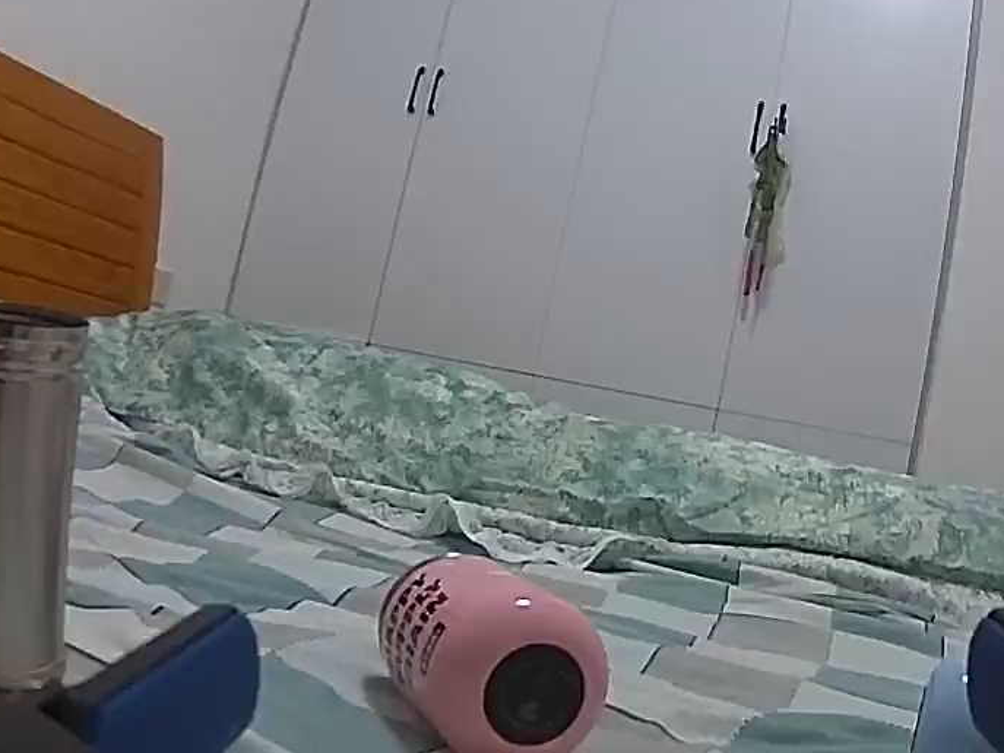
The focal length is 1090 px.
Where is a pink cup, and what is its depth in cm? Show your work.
Position in the image: (496, 658)
Opposite edges: (447, 741), (530, 585)
Apparent span = sqrt((530 - 447)^2 + (741 - 585)^2) = 177 px
Physical span ≈ 7.5 cm
Distance = focal length * physical span / apparent span = 1090 * 7.5 / 177 = 46.2 cm
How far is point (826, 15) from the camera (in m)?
2.417
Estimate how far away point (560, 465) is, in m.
1.248
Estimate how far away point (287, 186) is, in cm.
269.9
